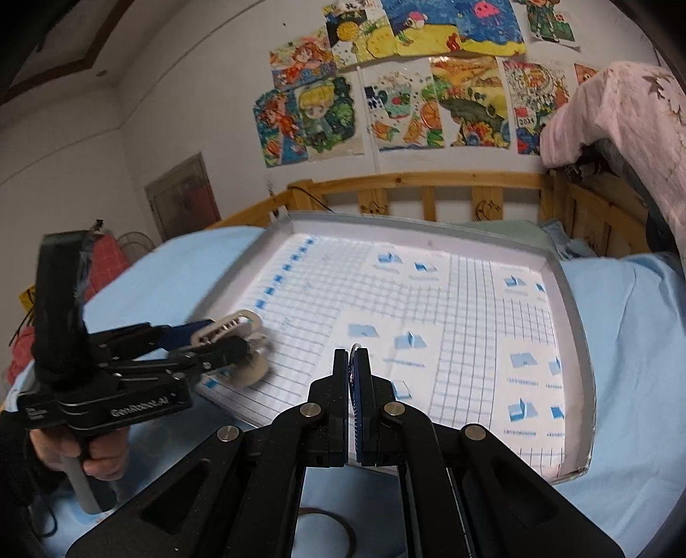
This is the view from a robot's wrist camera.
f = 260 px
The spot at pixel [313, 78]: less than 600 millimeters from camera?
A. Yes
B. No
B

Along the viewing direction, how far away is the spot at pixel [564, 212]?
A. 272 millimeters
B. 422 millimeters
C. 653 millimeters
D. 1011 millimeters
C

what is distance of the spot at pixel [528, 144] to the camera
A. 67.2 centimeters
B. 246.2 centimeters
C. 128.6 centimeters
A

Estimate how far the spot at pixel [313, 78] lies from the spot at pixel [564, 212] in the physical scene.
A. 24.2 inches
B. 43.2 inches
B

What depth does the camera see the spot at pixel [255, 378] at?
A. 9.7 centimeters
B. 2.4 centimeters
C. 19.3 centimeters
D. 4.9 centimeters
C

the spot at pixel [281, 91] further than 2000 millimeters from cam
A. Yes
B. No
B

